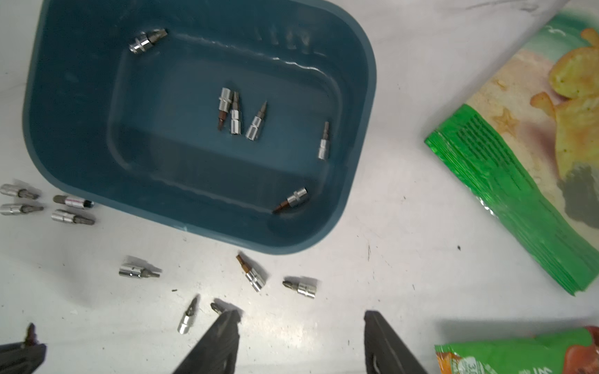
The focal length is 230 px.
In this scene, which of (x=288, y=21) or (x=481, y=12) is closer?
(x=288, y=21)

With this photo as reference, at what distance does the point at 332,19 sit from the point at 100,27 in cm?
19.8

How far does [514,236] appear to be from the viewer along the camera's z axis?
0.210 metres

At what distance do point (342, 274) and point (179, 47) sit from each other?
0.258 metres

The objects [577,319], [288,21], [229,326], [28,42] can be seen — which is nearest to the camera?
[229,326]

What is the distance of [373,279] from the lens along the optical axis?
0.732 ft

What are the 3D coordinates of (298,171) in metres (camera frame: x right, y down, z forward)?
(-0.001, -0.014, 0.224)

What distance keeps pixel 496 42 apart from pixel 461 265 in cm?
19.3

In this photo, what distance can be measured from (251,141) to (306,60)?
0.087 metres

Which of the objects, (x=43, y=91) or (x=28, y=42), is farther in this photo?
(x=28, y=42)

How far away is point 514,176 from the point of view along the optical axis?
7.89 inches

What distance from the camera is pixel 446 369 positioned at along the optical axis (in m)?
0.199

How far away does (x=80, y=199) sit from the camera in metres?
0.239

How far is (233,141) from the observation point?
0.747 feet

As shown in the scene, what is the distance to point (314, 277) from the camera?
22.8 cm

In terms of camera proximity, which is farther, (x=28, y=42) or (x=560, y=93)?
(x=28, y=42)

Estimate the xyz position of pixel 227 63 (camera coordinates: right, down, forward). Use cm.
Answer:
(-6.9, -11.0, 22.6)

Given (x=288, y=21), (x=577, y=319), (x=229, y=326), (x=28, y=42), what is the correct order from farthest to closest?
(x=28, y=42), (x=577, y=319), (x=288, y=21), (x=229, y=326)

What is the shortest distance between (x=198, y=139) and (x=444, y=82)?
23.7 cm

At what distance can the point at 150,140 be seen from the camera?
23.3 cm

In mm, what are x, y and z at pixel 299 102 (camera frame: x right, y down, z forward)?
(0, -74, 222)

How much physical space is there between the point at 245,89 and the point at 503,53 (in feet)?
0.784

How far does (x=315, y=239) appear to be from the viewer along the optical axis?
16.2cm
